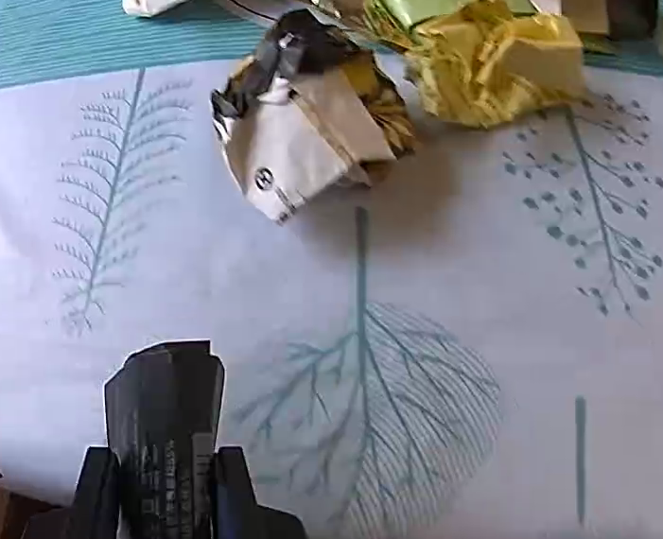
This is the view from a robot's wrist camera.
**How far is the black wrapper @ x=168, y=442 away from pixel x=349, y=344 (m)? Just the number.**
0.109

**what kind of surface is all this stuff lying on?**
it's a pale cloth printed with teal leaf and branch designs.

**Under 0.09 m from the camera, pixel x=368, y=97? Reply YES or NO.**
NO

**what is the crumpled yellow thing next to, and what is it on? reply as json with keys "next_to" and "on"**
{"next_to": "crumpled black and white wrapper", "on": "patterned cloth"}

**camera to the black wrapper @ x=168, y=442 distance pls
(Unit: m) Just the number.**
0.105

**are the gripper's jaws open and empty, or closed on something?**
closed on something dark

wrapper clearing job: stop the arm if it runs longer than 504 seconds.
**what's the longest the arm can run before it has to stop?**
504 seconds

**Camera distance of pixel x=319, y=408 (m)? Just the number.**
0.198

